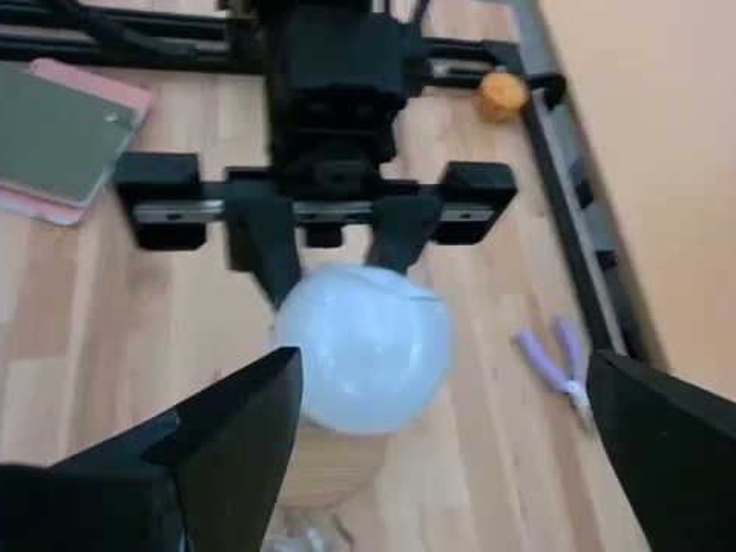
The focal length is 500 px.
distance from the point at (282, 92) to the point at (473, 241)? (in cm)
~14.2 cm
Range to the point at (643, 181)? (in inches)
Estimated at 26.0 in.
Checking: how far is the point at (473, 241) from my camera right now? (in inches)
Roughly 11.8 in from the viewpoint.
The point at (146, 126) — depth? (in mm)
The camera is 564 mm from the point at (146, 126).
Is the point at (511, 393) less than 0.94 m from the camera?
Yes
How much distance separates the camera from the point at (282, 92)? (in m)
It's 0.223 m away.
